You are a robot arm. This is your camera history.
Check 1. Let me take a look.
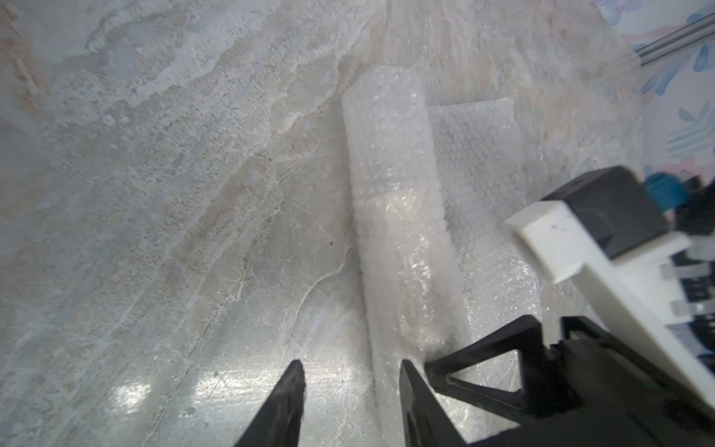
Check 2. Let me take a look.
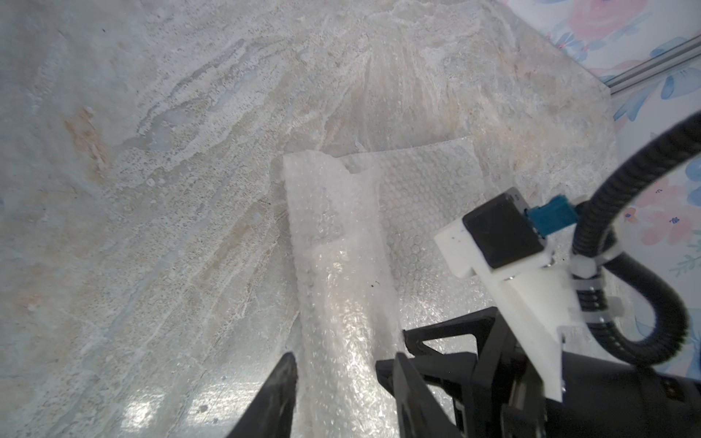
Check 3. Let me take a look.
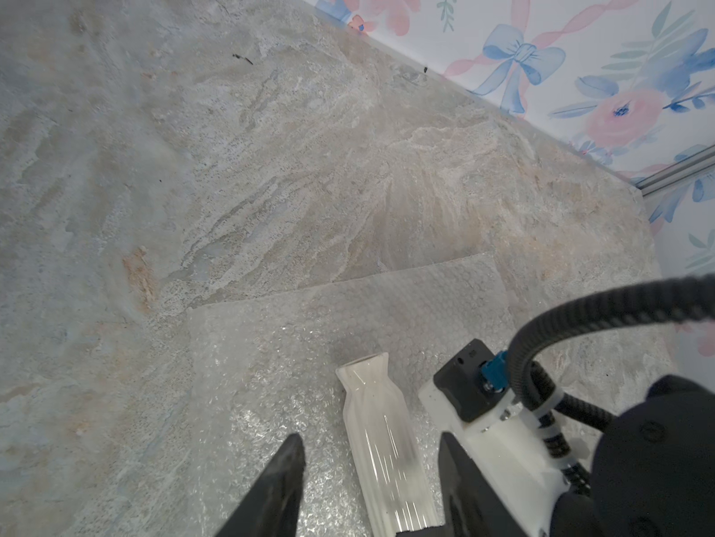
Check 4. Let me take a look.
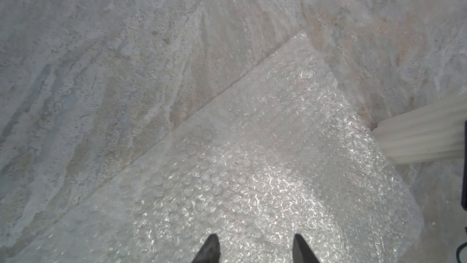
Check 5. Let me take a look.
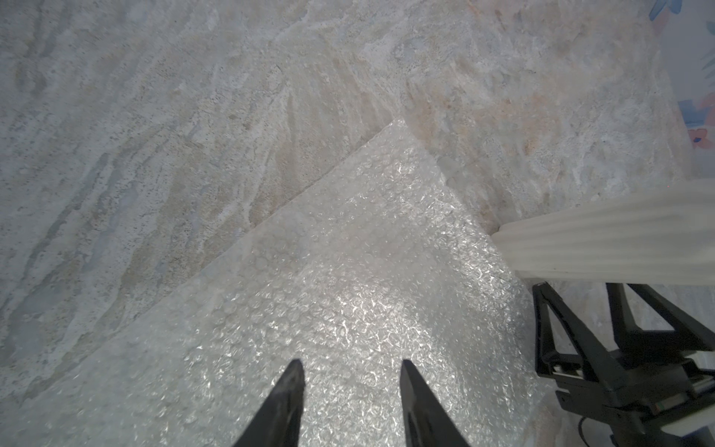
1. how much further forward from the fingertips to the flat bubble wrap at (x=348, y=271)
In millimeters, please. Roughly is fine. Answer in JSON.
{"answer_mm": 121}
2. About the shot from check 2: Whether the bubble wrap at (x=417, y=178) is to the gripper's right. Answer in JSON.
{"answer": true}
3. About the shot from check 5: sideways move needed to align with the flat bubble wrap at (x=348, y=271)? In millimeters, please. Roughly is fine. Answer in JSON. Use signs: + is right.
{"right_mm": -4}
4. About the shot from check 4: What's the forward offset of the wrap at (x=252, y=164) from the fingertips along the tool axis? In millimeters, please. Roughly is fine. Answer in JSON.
{"answer_mm": 117}
